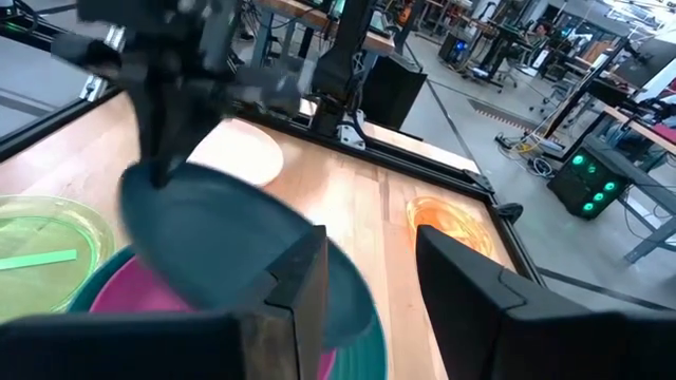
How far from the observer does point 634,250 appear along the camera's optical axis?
2696 mm

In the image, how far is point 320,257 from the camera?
0.281 ft

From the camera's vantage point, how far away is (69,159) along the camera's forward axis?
0.420 metres

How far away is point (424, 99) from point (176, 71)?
4.201 metres

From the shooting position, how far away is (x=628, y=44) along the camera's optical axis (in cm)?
329.8

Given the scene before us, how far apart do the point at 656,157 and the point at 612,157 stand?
0.684m

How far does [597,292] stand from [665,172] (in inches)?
83.57

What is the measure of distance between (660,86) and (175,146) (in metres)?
4.222

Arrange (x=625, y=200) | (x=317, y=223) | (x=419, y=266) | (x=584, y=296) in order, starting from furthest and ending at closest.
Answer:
(x=625, y=200) → (x=584, y=296) → (x=317, y=223) → (x=419, y=266)

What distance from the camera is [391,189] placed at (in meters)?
0.627

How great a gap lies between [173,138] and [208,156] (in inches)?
10.83

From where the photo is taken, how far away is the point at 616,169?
283.9cm

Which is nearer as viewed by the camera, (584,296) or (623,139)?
(584,296)

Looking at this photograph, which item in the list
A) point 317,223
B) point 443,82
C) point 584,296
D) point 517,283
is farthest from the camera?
point 443,82

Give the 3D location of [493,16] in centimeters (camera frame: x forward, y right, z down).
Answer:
(490.7, 227.6, -251.3)

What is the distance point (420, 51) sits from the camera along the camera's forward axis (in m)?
5.247

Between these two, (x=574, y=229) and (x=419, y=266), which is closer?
(x=419, y=266)

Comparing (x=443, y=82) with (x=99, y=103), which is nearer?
(x=99, y=103)

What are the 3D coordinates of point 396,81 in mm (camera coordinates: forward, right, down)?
(2606, 461, -827)

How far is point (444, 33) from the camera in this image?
524.4 cm

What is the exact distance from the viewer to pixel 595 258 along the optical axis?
2547 mm

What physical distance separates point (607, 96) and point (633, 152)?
0.598 metres

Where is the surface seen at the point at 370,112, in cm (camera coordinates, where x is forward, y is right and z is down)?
(272.1, 27.1, -61.9)
